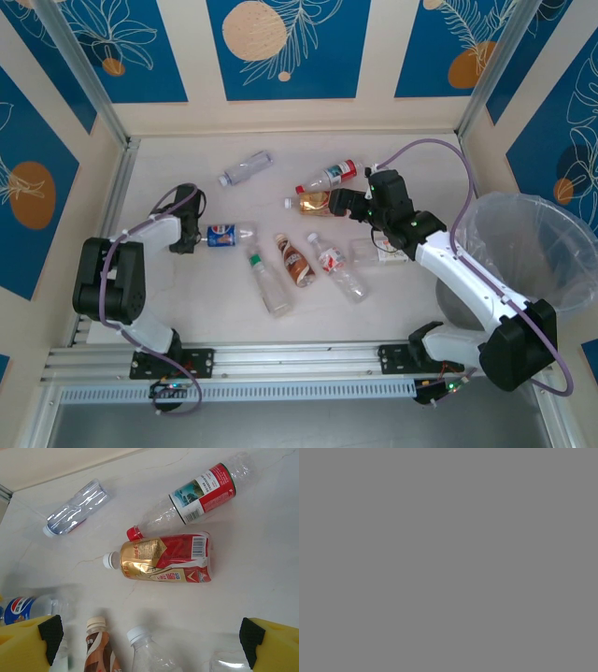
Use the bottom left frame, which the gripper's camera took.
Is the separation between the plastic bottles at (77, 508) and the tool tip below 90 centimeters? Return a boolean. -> true
